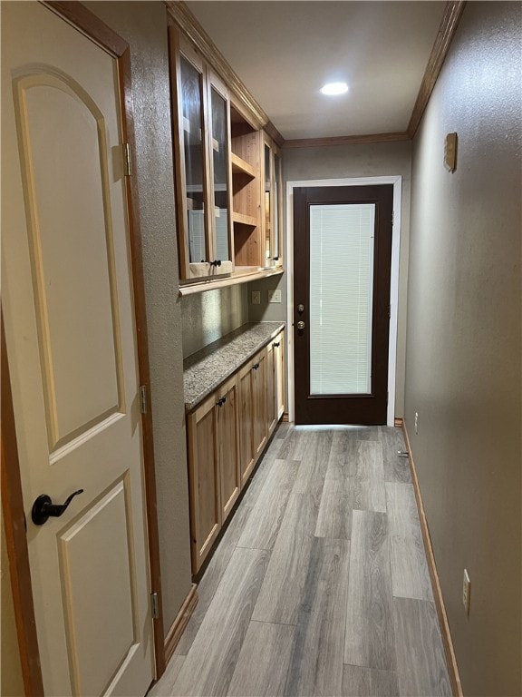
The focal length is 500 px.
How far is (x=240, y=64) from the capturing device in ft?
8.30

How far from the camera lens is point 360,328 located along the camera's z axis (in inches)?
177

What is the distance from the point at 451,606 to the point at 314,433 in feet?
8.50

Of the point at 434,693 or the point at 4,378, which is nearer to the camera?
the point at 4,378

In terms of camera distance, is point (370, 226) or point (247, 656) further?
point (370, 226)

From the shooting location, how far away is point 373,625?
214 cm

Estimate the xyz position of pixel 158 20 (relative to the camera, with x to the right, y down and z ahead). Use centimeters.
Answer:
(-37, -119, 181)

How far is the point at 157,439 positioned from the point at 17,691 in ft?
2.84

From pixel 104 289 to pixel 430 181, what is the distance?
2.15 metres

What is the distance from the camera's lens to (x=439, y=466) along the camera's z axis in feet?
7.54

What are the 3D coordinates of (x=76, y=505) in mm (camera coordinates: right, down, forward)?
(-493, 420, 1339)

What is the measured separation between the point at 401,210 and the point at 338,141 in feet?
2.56

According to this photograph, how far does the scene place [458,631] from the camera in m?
1.79

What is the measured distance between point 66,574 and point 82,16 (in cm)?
144

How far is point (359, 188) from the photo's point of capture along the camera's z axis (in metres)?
4.27

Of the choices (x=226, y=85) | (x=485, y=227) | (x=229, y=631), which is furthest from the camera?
(x=226, y=85)

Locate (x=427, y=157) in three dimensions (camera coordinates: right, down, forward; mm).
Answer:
(1000, -1148, 3016)

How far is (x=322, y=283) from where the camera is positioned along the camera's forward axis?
14.7ft

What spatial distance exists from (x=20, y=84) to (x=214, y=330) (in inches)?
102

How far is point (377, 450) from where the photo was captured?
4.07 m

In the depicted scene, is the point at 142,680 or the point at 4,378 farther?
the point at 142,680

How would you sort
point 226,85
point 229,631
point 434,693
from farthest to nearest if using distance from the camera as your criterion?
1. point 226,85
2. point 229,631
3. point 434,693

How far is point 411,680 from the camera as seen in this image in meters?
1.85
